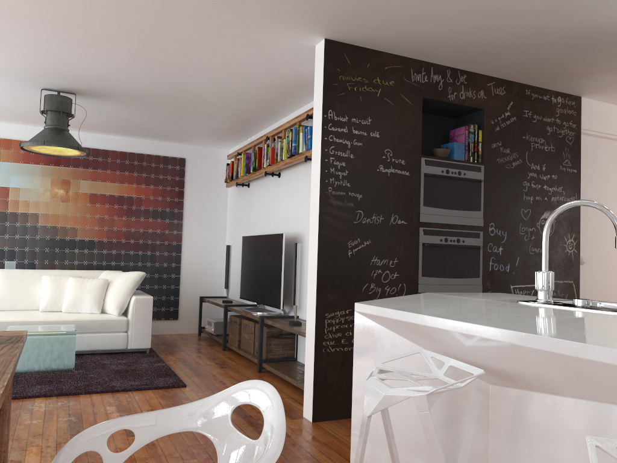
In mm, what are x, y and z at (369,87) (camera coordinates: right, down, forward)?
(416, -988, 3673)

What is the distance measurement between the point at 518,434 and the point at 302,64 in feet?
10.4

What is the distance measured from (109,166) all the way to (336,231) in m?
4.24

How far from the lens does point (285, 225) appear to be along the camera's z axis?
213 inches

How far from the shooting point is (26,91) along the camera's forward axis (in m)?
4.96

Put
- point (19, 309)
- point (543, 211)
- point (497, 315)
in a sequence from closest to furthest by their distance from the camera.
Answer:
1. point (497, 315)
2. point (543, 211)
3. point (19, 309)

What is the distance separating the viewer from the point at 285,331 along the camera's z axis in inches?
197

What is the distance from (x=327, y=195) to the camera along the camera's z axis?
3.51 m

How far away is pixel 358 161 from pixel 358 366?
1786mm

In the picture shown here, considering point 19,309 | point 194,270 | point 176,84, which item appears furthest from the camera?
point 194,270

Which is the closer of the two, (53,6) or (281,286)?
(53,6)

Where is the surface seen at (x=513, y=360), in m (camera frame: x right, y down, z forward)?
(0.57, 0.36, 1.48)

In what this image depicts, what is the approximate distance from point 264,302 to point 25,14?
3.15m

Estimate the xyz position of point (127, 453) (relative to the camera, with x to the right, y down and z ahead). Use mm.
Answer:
(-485, 593, 1432)

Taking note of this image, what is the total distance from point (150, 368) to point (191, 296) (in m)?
2.38

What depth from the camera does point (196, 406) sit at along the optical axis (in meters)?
1.53

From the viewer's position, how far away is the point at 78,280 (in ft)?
18.2

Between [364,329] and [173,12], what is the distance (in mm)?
2292

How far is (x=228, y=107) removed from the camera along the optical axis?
5.25 meters

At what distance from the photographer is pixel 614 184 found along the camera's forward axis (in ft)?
16.0

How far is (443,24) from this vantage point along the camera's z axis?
3.28 metres

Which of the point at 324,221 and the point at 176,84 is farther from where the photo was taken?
the point at 176,84

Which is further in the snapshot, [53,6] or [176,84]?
[176,84]
